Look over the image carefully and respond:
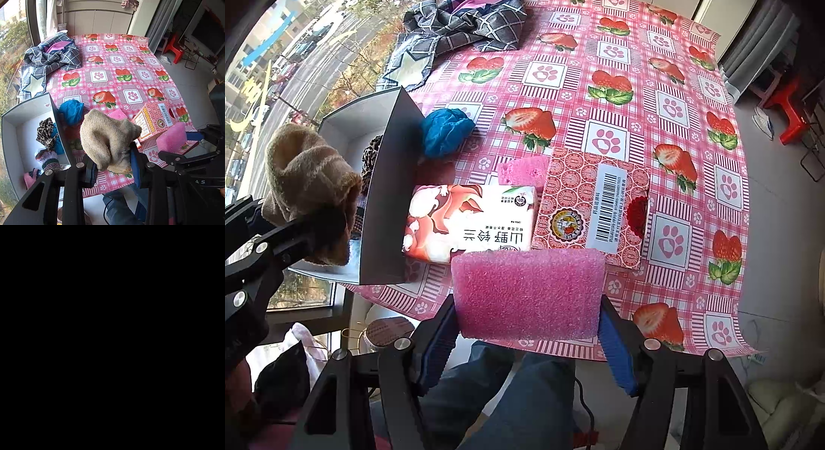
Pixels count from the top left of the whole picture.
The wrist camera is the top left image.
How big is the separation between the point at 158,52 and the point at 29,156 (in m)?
2.337

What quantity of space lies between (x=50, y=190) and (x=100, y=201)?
0.870 m

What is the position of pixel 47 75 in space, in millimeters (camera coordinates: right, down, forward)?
(-305, -176, 410)

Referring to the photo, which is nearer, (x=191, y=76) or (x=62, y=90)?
(x=62, y=90)

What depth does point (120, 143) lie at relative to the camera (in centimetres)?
9.2

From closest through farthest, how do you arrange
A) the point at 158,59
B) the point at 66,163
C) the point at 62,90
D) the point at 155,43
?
1. the point at 66,163
2. the point at 62,90
3. the point at 155,43
4. the point at 158,59

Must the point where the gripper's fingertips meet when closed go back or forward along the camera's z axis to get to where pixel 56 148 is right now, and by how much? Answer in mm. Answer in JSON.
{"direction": "forward", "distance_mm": 129}

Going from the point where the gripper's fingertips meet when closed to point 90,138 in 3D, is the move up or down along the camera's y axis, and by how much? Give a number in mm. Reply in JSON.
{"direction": "up", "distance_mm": 19}

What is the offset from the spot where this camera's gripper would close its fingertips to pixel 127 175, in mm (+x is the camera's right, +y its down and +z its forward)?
(41, 150, 151)

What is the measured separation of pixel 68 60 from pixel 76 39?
10.76 inches

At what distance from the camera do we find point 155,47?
139.2cm

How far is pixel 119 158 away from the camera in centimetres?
9.5

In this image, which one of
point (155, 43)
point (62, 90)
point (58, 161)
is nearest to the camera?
point (58, 161)

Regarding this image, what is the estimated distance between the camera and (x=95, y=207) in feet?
1.919

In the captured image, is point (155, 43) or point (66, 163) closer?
point (66, 163)

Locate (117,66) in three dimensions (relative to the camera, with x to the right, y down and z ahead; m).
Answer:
(0.024, -0.231, 0.501)

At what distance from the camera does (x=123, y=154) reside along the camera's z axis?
9.6cm

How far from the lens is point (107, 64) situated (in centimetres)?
49.9

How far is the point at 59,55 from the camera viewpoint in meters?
0.400

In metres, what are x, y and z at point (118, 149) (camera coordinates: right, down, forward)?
(0.005, 0.033, 0.092)

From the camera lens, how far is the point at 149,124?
0.235 m

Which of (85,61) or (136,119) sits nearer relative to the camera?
(136,119)

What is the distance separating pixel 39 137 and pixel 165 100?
0.539 meters

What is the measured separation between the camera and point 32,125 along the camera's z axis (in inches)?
11.84

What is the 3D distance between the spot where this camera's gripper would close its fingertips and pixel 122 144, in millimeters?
38

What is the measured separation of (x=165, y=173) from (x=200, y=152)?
146.8 cm

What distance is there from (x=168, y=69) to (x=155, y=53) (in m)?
0.414
